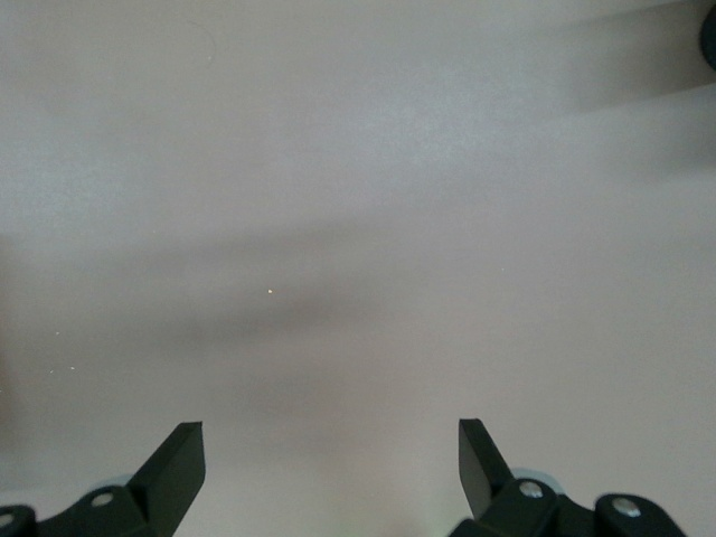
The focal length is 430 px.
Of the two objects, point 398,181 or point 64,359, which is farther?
point 64,359

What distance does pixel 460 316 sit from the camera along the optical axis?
59.2cm

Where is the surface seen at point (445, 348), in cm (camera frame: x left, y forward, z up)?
(-11.8, 60.2, -10.9)

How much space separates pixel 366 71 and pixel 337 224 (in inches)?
7.56

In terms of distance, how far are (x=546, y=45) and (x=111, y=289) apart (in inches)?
25.48

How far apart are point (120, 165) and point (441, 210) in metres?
0.422

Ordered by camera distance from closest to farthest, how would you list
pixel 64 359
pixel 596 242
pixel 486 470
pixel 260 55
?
pixel 486 470, pixel 260 55, pixel 596 242, pixel 64 359

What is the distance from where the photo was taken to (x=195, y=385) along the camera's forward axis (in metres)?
0.624

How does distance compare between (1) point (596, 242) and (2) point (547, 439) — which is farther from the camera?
(2) point (547, 439)

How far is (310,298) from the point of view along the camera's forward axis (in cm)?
59.1

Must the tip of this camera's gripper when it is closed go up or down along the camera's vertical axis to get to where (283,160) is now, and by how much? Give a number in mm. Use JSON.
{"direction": "up", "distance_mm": 200}

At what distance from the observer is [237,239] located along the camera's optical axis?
576mm

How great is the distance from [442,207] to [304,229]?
18.2 centimetres

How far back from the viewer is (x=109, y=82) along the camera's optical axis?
53.8 centimetres

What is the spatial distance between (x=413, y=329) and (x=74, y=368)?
493 mm

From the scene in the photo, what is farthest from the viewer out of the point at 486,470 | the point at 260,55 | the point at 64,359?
the point at 64,359

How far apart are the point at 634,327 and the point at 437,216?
31.4 cm

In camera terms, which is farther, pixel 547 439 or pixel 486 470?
pixel 547 439

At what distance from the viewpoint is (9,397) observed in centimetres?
63.5

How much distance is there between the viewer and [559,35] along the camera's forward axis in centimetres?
51.5

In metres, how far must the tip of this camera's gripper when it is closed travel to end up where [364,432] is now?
0.502

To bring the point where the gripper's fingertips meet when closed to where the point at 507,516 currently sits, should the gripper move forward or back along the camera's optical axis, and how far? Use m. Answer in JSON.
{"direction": "back", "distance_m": 0.067}

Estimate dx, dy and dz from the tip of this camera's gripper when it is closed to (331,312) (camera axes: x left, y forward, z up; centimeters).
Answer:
(2.9, 43.1, 0.2)

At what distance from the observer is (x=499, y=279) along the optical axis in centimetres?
57.9

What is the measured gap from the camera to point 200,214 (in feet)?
1.870

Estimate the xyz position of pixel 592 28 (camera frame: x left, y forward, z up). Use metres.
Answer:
(-0.277, 0.512, 0.289)

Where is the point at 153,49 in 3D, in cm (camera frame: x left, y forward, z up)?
(25.5, 52.9, 27.2)
